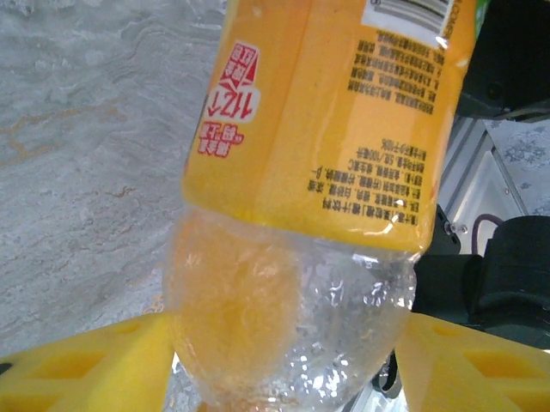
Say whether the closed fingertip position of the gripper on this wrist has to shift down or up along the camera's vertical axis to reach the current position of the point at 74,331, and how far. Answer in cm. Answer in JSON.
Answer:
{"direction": "down", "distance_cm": 2.9}

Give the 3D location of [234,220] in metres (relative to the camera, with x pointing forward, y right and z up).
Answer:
(0.068, -0.009, -0.003)

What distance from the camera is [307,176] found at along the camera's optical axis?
0.06 metres

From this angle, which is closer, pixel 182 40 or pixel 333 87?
pixel 333 87

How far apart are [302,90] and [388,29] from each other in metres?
0.02

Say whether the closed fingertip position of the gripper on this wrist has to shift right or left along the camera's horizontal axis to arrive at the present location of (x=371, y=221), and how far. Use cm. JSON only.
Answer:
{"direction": "right", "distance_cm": 1.7}

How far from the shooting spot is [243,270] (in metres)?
0.07

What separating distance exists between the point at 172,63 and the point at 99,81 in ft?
0.16

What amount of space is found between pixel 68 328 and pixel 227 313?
14.2cm

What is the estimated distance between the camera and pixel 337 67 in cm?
6.2

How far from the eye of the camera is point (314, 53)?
0.203 feet

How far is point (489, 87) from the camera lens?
0.382 ft

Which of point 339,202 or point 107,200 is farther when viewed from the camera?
point 107,200

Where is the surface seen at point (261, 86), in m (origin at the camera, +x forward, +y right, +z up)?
(0.064, -0.003, 0.023)

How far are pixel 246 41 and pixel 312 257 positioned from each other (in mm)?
45

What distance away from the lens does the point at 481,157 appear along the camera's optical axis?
47.9 cm

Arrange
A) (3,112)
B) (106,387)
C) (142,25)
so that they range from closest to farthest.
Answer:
(106,387) → (3,112) → (142,25)

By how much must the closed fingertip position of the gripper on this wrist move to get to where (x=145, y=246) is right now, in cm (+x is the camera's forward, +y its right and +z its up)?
(10.3, -7.9, 1.2)

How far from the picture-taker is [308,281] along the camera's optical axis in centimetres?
6.9

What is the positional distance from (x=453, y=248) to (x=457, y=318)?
13.1 cm

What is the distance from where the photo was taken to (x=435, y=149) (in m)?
0.07

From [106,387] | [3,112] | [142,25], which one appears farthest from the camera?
[142,25]

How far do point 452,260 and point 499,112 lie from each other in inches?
7.90

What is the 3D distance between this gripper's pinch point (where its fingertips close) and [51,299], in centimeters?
13.6

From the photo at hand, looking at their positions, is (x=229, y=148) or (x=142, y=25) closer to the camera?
(x=229, y=148)

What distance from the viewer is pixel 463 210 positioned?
42.4 centimetres

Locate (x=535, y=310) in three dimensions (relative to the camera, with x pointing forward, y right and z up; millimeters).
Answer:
(212, 163, -66)
